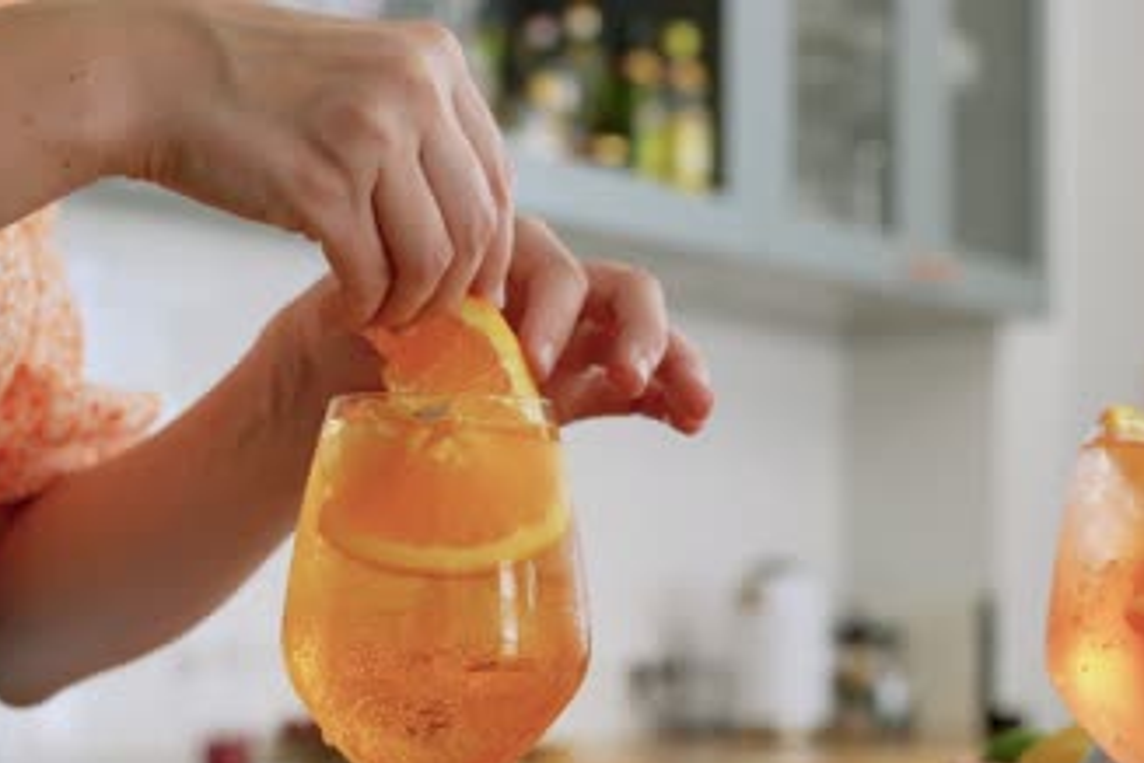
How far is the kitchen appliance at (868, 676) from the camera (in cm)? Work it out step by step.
Edge pixels: (868, 616), (868, 739)
Actual size: about 20.4 cm
Size in the image = 739 - 616 = 123 px
Focal length: about 2150 px
Depth = focal length * actual size / size in the image = 2150 * 20.4 / 123 = 356.6 cm
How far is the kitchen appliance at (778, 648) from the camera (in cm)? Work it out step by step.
Edge pixels: (787, 558), (782, 736)
Actual size: about 28.0 cm
Size in the image = sqrt((787 - 782)^2 + (736 - 558)^2) = 178 px
Depth = focal length * actual size / size in the image = 2150 * 28.0 / 178 = 338.2 cm
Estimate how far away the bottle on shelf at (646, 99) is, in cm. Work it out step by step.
Edge pixels: (640, 17), (655, 181)
Actual size: about 23.7 cm
Size in the image = sqrt((655 - 640)^2 + (181 - 17)^2) = 165 px
Depth = focal length * actual size / size in the image = 2150 * 23.7 / 165 = 308.8 cm
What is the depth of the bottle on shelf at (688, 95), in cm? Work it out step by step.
Edge pixels: (684, 18), (695, 192)
Actual size: about 25.1 cm
Size in the image = sqrt((695 - 684)^2 + (192 - 18)^2) = 174 px
Depth = focal length * actual size / size in the image = 2150 * 25.1 / 174 = 310.1 cm
